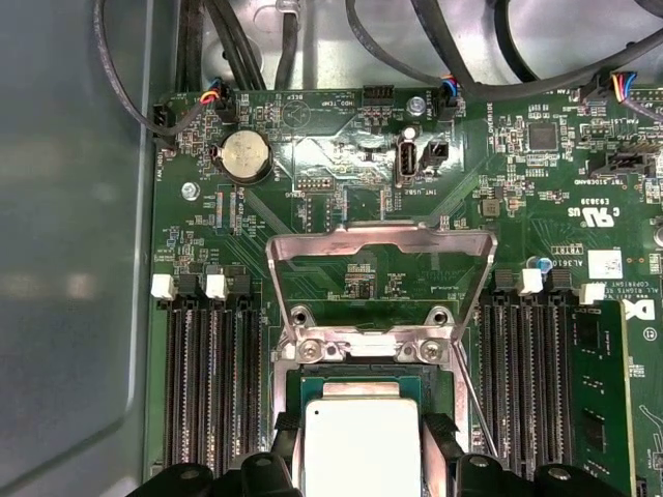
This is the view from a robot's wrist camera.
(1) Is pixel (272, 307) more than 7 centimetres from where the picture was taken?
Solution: Yes.
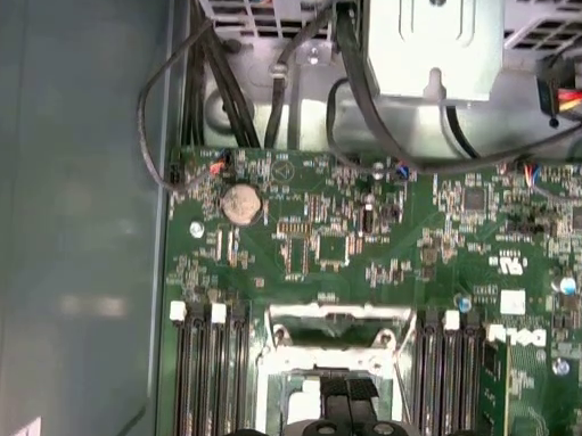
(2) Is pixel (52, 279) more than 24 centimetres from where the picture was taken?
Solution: No.
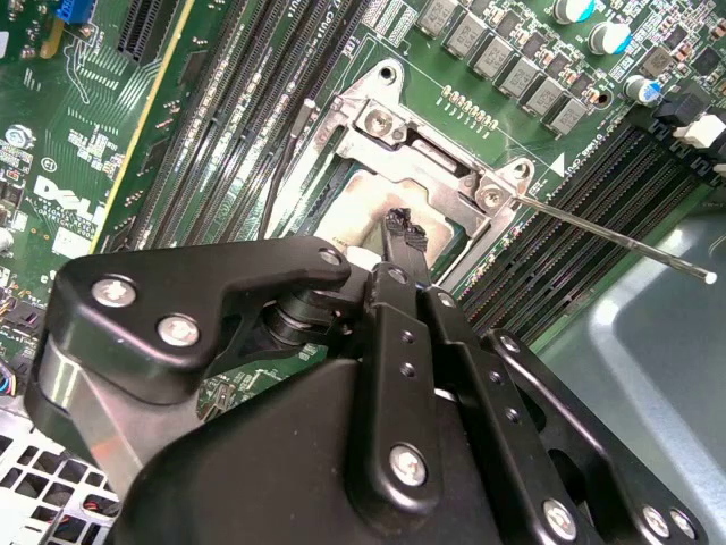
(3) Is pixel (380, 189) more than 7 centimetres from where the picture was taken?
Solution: Yes.
